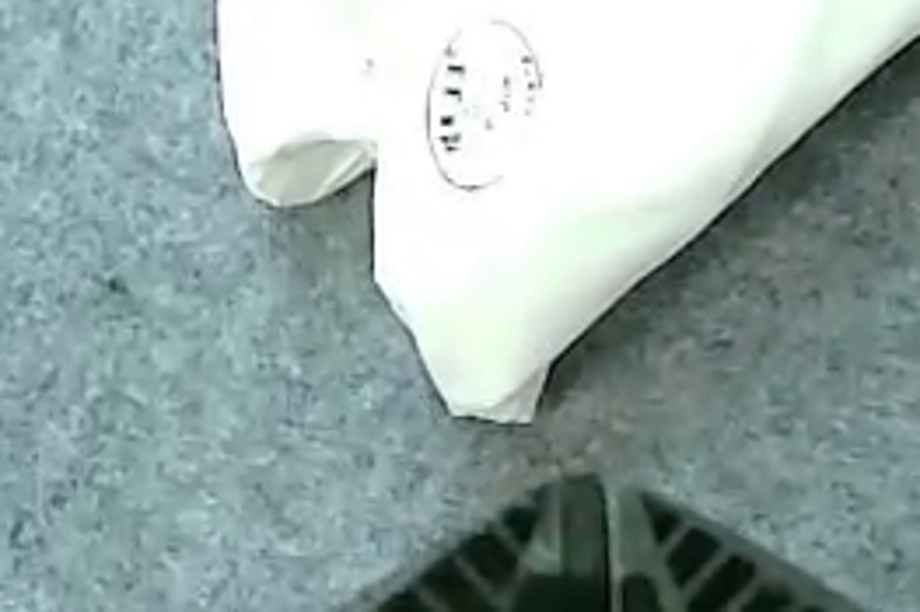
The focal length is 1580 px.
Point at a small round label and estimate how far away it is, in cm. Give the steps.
Pixel: (484, 82)
Edges: (444, 181), (512, 28)
Size in the image = sqrt((512 - 444)^2 + (181 - 28)^2) = 167 px
Real size: about 2.5 cm
Distance = focal length * real size / size in the image = 1580 * 2.5 / 167 = 23.7 cm
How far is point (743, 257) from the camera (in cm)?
24.8
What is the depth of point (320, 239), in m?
0.266
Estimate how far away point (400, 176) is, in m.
0.239
